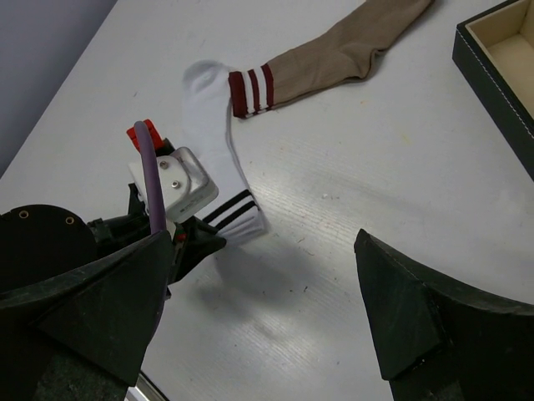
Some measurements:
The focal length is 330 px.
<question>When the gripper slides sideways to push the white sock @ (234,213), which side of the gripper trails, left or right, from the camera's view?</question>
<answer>right</answer>
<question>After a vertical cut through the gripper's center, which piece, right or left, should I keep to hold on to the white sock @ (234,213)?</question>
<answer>left</answer>
